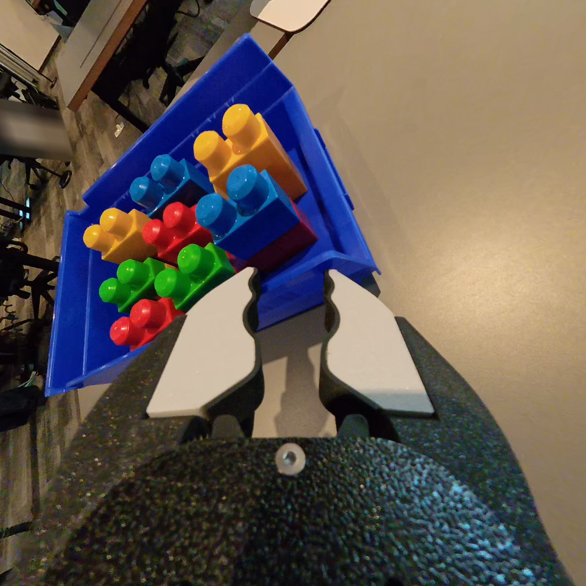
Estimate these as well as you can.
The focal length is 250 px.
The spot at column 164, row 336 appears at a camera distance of 84 millimeters.
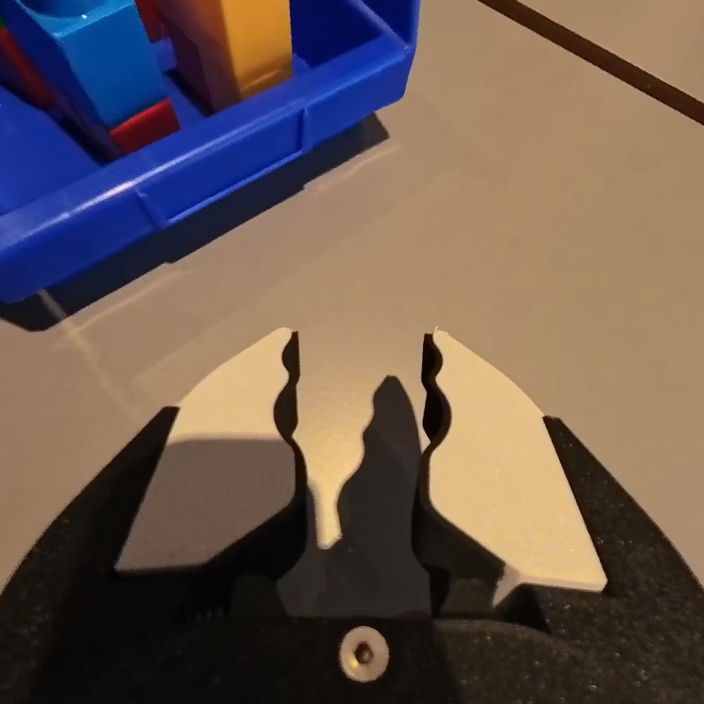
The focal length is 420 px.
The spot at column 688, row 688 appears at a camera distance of 48 millimeters.
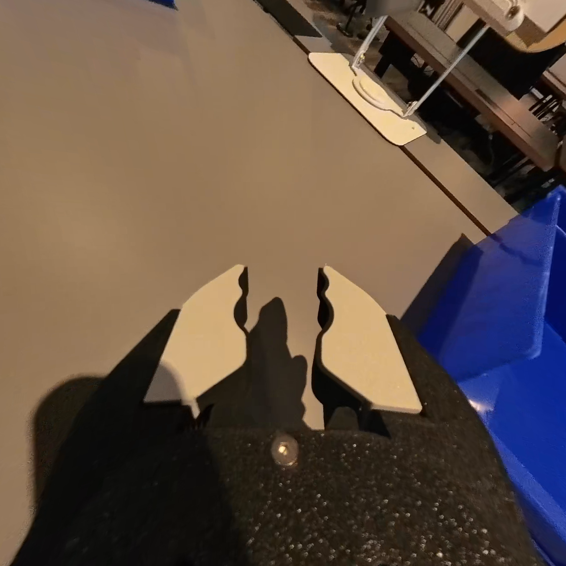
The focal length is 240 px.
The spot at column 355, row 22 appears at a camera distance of 3468 millimeters.
